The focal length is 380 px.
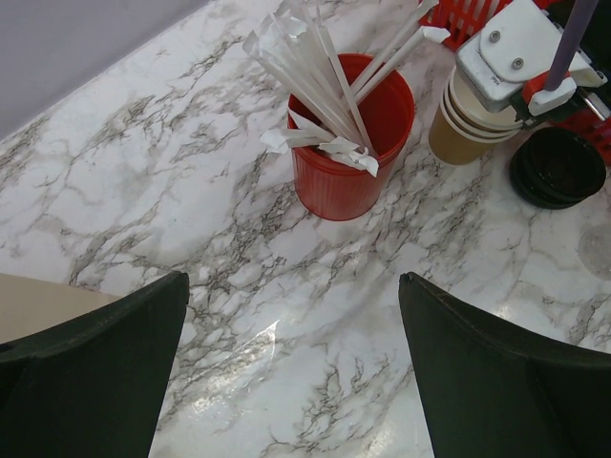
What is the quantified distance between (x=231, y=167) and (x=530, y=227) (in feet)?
1.193

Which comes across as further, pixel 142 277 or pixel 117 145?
pixel 117 145

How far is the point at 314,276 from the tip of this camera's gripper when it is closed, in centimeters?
27.8

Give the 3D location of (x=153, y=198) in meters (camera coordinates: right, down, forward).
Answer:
(-0.188, -0.042, 0.452)

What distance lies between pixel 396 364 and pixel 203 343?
0.210 metres

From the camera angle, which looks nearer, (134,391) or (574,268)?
(134,391)

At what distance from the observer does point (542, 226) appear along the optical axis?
0.435 metres

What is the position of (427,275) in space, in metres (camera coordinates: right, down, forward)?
(0.135, 0.047, 0.424)

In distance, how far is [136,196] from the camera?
0.453 m

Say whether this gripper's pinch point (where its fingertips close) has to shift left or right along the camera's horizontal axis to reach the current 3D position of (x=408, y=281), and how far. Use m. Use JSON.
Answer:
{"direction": "right", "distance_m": 0.044}

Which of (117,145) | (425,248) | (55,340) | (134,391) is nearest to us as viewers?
(55,340)

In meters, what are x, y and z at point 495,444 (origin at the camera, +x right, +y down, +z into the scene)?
(0.038, 0.043, 0.076)

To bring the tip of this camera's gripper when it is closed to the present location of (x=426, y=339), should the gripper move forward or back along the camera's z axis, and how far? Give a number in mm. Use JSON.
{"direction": "back", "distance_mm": 33}

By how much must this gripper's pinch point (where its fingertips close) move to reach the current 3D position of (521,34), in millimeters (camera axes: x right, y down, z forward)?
(119, -124, 47)

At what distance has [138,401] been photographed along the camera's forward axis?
0.107 meters

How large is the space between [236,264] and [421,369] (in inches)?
13.02

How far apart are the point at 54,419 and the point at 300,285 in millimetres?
354

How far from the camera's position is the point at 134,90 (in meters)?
0.491

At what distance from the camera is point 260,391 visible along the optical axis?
0.395 m

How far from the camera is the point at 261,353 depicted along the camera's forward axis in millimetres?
405

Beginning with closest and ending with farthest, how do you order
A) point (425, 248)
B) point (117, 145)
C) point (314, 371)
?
point (314, 371), point (425, 248), point (117, 145)

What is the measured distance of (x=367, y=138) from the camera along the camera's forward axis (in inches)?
14.77

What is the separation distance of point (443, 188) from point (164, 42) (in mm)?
421

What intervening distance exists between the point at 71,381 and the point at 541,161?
0.481 meters

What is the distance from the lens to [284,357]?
1.325ft

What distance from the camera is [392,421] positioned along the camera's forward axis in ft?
1.266

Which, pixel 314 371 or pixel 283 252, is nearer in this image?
pixel 314 371
